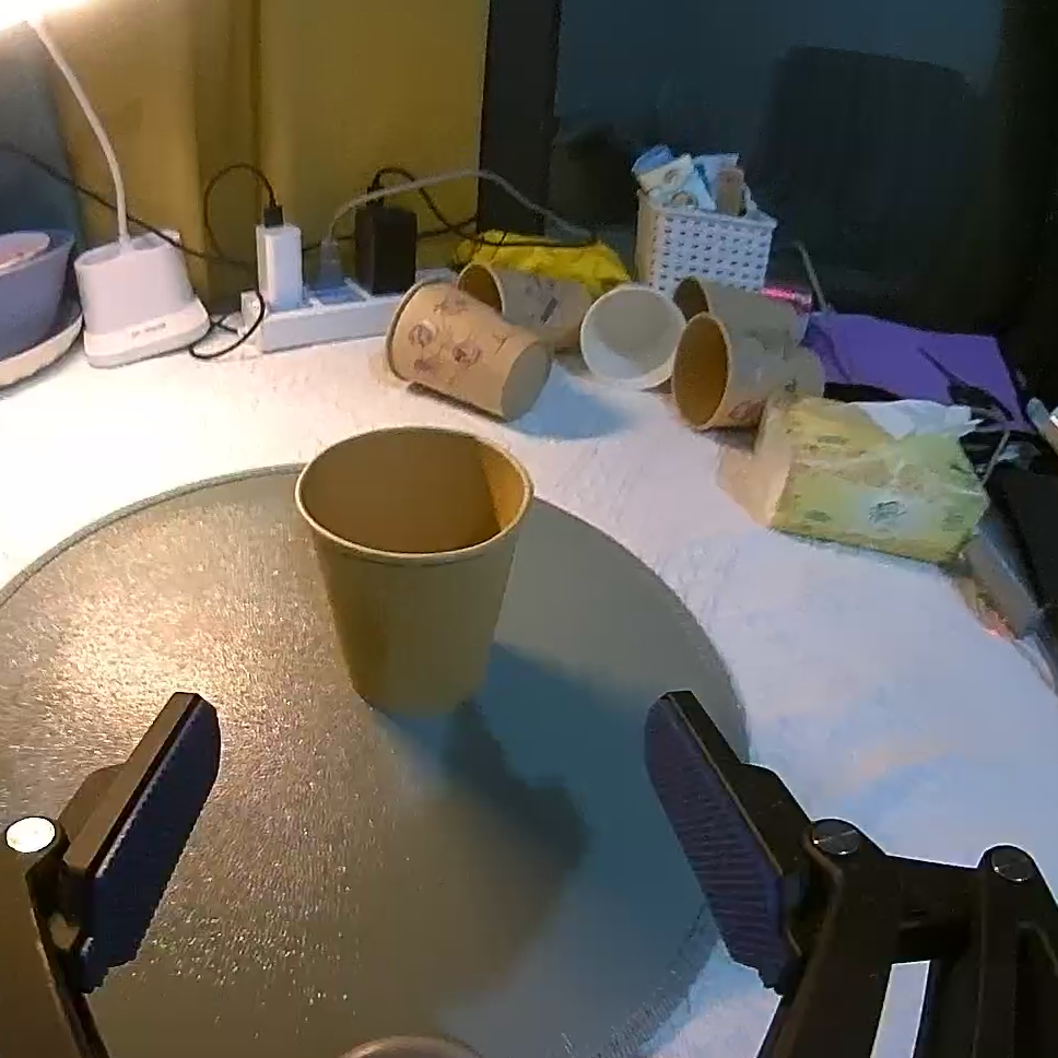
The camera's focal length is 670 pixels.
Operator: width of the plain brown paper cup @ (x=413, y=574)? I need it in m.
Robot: approximately 0.060 metres
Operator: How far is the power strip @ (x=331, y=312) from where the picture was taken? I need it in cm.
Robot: approximately 48.8 centimetres
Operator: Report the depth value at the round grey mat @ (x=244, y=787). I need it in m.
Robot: approximately 0.200 metres
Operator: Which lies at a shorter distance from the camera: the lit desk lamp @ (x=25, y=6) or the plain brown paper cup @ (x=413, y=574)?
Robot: the plain brown paper cup
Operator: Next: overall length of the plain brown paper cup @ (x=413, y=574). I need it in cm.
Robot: approximately 9.5 centimetres
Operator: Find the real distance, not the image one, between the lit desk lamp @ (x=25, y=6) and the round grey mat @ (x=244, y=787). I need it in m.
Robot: approximately 0.434 metres
